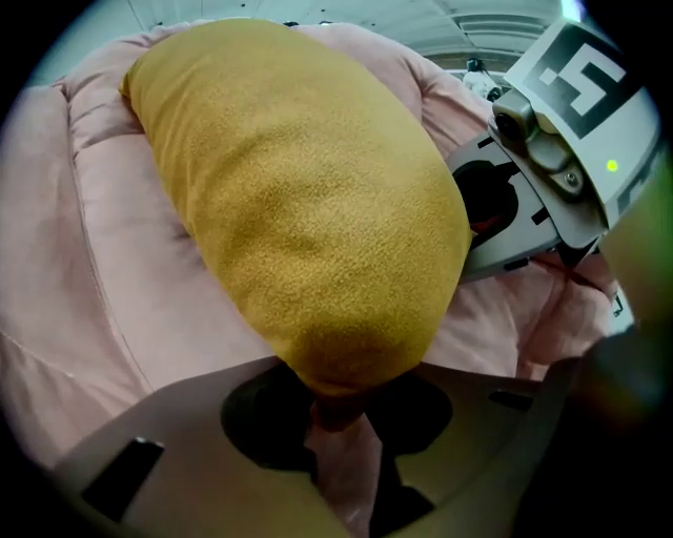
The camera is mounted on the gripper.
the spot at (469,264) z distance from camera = 93 mm
